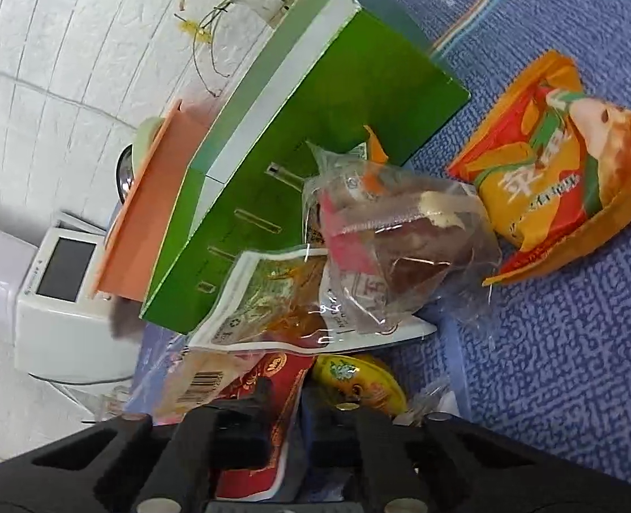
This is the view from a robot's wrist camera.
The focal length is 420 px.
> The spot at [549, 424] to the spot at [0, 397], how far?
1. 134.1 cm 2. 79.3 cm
1
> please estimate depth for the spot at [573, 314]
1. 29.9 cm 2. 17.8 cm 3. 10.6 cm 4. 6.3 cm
3
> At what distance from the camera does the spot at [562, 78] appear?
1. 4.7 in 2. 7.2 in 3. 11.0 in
1
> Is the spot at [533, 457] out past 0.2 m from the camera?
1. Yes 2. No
2
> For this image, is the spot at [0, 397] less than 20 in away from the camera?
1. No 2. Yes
1
